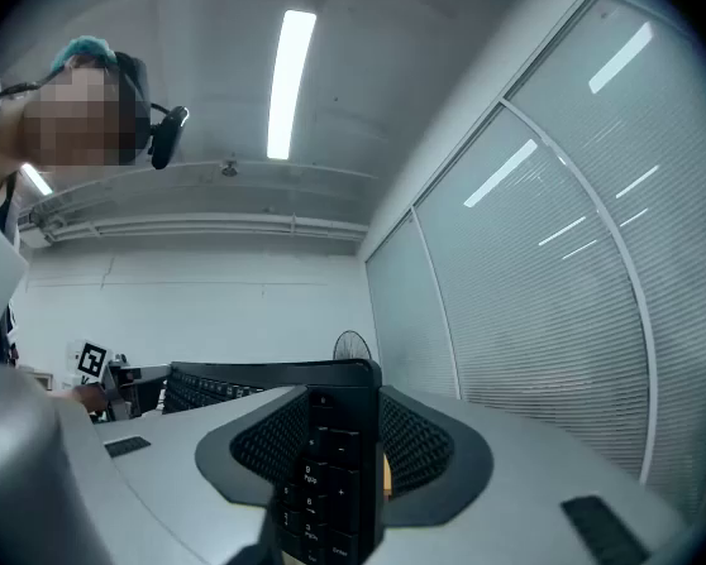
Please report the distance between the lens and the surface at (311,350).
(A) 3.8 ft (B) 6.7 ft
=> B
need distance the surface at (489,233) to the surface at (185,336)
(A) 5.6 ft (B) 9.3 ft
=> B
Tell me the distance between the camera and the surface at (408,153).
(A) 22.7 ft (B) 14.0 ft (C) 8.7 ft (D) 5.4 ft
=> D
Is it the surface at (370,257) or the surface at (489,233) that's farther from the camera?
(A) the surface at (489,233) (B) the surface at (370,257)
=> B
